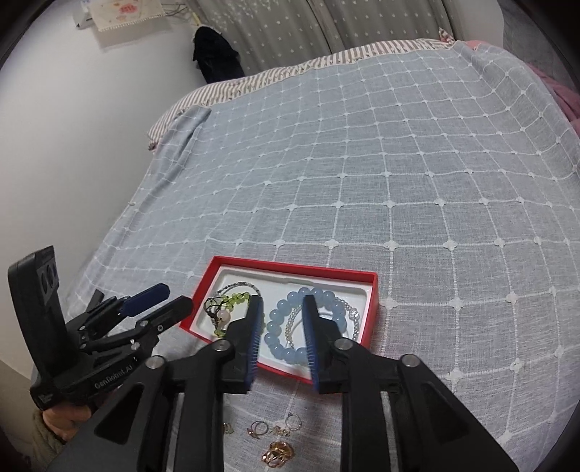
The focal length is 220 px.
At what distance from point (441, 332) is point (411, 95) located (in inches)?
21.91

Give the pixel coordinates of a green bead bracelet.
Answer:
[236,299]

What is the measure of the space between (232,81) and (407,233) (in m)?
1.009

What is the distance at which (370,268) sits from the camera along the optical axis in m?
0.234

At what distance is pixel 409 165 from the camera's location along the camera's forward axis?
313mm

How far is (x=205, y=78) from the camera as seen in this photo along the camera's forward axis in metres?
1.912

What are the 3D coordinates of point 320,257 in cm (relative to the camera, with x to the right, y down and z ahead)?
(4.5, 1.5, 27.0)

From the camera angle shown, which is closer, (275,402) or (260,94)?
(275,402)

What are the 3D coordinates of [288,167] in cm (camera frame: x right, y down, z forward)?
(1.0, -15.9, 43.8)

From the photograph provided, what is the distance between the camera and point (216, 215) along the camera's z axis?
0.432 m

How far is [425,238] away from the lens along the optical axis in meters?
0.227

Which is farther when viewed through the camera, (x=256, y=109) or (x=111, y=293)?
(x=256, y=109)

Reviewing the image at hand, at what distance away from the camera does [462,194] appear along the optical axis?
234 mm

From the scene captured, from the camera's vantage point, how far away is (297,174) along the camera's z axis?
1.336 feet

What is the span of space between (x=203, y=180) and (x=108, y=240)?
0.447 m

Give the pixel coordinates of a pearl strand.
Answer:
(353, 316)

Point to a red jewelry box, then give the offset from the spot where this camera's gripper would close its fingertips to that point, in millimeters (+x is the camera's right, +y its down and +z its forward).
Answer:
[290, 268], offset (5, -15, 81)

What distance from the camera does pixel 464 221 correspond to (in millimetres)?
211

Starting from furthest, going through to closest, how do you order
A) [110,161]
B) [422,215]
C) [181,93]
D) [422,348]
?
[181,93], [110,161], [422,215], [422,348]

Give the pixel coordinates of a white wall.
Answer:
(73, 163)

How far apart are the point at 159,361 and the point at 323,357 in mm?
62

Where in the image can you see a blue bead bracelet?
(281, 326)

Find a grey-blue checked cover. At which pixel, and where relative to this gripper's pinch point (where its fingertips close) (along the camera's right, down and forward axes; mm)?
(398, 181), offset (175, -134, 170)
